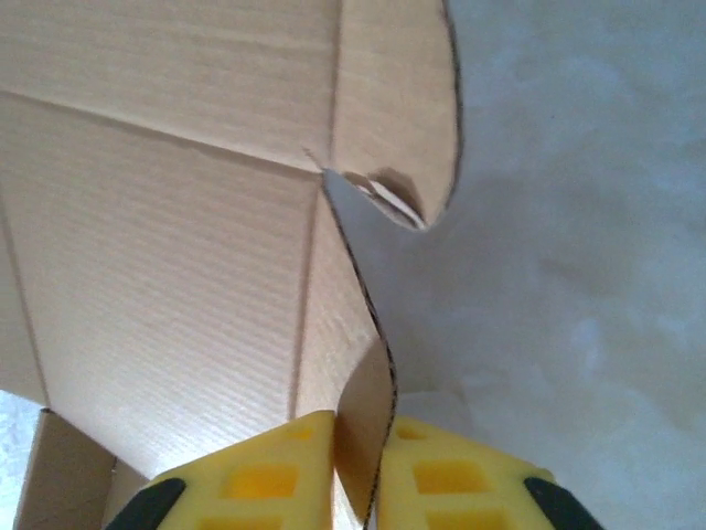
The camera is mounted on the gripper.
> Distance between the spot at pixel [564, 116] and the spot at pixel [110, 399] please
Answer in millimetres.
213 millimetres
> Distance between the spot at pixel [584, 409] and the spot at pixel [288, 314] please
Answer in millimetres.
104 millimetres
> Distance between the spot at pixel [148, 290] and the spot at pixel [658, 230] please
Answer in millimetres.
168 millimetres
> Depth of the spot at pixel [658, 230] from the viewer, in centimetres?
13.5 centimetres
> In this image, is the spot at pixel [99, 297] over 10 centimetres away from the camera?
yep
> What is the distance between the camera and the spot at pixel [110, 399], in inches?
7.3 inches
